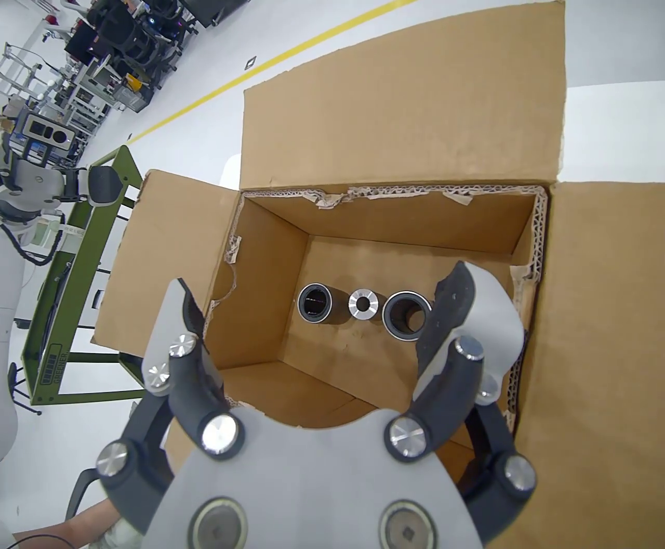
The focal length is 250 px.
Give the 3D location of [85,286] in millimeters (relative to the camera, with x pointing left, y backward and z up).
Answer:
(597, -595, -56)

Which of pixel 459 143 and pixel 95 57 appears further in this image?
pixel 95 57

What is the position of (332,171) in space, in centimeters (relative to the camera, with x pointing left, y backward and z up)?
(-0.8, -22.6, 8.6)

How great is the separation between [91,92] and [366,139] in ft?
15.898

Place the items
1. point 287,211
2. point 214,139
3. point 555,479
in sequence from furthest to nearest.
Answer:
1. point 214,139
2. point 287,211
3. point 555,479

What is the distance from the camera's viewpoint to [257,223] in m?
0.328

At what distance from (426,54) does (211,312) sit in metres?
0.320

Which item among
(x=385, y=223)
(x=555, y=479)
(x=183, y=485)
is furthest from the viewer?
(x=385, y=223)

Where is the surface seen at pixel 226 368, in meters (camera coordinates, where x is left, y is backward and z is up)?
(0.126, -0.319, -0.136)

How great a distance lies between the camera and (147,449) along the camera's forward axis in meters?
0.064

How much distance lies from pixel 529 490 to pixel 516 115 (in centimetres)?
19.2

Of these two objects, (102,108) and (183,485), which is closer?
(183,485)

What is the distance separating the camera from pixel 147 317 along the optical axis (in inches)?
11.12

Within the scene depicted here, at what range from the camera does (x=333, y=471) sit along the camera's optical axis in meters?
0.052

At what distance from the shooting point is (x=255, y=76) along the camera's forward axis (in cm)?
190.8

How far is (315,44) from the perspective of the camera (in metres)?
1.628

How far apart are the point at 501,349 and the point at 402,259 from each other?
0.880 ft

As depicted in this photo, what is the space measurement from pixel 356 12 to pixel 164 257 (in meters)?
2.084

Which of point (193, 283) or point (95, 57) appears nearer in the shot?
point (193, 283)

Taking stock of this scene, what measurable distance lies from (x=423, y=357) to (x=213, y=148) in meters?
2.249

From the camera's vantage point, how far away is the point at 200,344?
0.082 meters

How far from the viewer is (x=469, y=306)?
0.077 m

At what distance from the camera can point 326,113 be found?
22.6 centimetres
